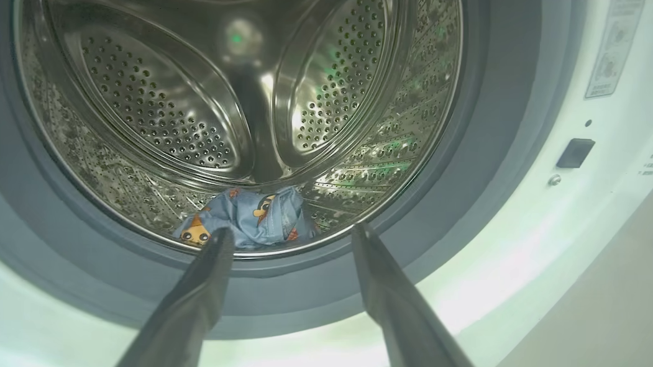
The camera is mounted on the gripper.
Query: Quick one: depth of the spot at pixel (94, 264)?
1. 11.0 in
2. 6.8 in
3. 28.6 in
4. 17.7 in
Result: 2
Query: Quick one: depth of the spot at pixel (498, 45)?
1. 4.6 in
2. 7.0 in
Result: 2
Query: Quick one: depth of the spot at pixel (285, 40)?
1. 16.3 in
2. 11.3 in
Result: 1
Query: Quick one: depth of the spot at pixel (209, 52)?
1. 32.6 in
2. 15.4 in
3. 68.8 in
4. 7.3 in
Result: 2
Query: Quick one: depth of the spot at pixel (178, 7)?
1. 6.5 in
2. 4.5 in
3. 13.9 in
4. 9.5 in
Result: 3
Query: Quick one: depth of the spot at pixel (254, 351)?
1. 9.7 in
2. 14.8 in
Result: 1
